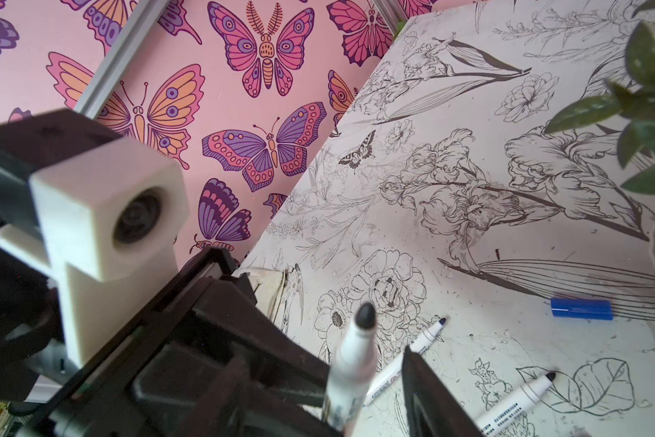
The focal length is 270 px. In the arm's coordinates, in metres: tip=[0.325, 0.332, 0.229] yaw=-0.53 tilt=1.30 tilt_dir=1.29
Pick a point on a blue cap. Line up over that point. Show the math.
Blue cap: at (581, 308)
Where the gripper would land: (500, 426)
Offset right in the image ≈ 0.085 m
Offset up in the image ≈ 0.061 m
Image right, in the arm's axes = (cos(yaw), sin(yaw)) = (cos(-0.53), sin(-0.53)) = (0.863, -0.506)
Image up, in the arm's axes = (-sin(yaw), cos(yaw)) = (0.506, 0.863)
Move = offset right × image right + offset up × image up = 0.085 × (0.863, -0.506) + 0.061 × (0.506, 0.863) = (0.104, 0.010) m
Goal = tip + move = (0.325, 0.332) + (0.104, 0.010) = (0.429, 0.342) m
Distance to move = √(0.104² + 0.010²) = 0.104 m
Lined up before moving (within 0.02 m)? 0.104 ≥ 0.02, so no
